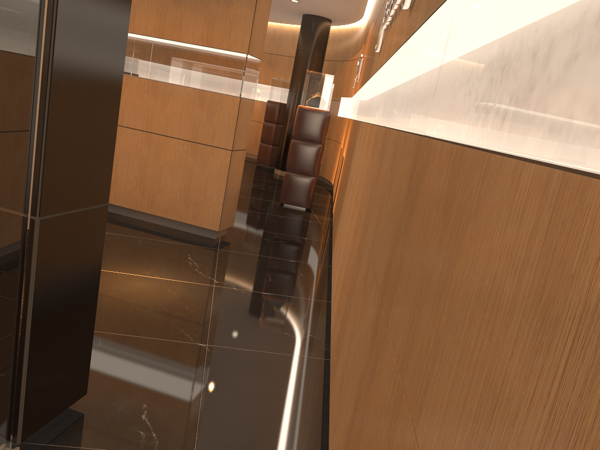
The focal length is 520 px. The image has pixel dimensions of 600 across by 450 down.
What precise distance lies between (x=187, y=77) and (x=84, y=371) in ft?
11.5

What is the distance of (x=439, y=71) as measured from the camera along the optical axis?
1450 millimetres

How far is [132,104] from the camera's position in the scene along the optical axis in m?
5.26

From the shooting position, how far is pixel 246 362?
2.98 meters

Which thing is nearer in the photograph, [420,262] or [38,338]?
[420,262]

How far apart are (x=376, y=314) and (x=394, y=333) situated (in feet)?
1.11

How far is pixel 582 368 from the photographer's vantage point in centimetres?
45

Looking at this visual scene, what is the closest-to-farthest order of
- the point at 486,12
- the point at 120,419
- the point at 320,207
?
the point at 486,12
the point at 120,419
the point at 320,207

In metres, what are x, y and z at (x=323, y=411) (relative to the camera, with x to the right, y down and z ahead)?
(0.12, 0.95, 2.65)

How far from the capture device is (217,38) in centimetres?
494

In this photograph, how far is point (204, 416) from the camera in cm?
242

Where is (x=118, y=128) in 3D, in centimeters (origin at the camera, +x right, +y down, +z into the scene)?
(-187, -100, 535)

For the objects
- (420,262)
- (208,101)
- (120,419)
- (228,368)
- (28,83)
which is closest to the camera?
(420,262)

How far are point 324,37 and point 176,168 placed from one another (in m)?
6.49

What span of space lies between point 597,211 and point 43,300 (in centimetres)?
186

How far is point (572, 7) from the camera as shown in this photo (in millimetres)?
641

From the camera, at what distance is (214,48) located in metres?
4.96

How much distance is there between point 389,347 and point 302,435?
1293mm

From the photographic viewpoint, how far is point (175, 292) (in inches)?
149

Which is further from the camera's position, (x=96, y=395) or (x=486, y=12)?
(x=96, y=395)

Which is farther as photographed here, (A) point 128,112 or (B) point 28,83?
(A) point 128,112

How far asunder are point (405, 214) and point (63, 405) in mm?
1645

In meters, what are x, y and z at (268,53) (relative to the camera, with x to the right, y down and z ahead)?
(-0.78, -4.21, 12.73)
